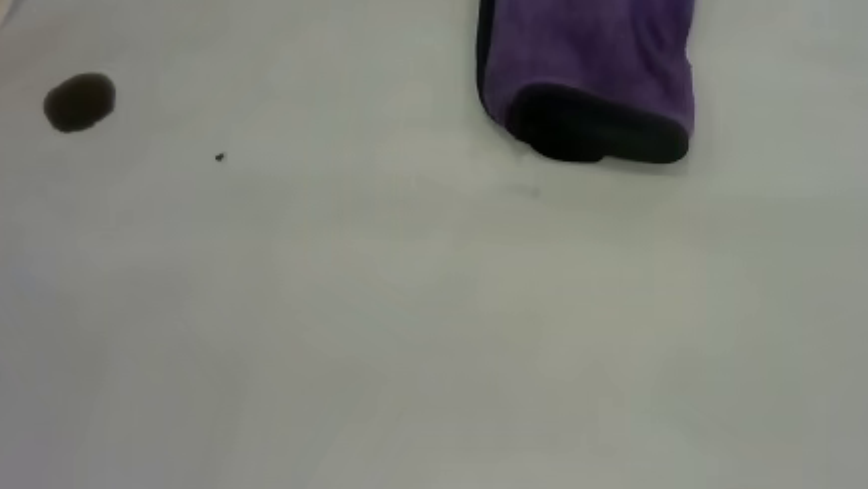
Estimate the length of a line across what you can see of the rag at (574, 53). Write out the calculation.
Actual size ~ 10.2 cm
Endpoints: (475, 51), (687, 57)
Size in the image = sqrt((687 - 475)**2 + (57 - 51)**2) = 212 px
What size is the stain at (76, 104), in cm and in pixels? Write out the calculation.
Actual size ~ 3.5 cm
Endpoints: (47, 119), (113, 86)
Size in the image = sqrt((113 - 47)**2 + (119 - 86)**2) = 74 px
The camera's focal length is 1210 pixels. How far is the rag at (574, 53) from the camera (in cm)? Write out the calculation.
Depth = focal length * actual size / size in the image = 1210 * 10.2 / 212 = 58.2 cm
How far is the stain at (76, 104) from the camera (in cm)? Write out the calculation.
Depth = focal length * actual size / size in the image = 1210 * 3.5 / 74 = 57.2 cm
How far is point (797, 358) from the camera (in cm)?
51.3
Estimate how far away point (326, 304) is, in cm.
53.4
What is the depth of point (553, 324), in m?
0.53
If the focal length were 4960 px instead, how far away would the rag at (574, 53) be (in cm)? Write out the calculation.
Depth = focal length * actual size / size in the image = 4960 * 10.2 / 212 = 238.6 cm
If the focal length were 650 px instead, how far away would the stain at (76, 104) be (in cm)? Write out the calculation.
Depth = focal length * actual size / size in the image = 650 * 3.5 / 74 = 30.7 cm
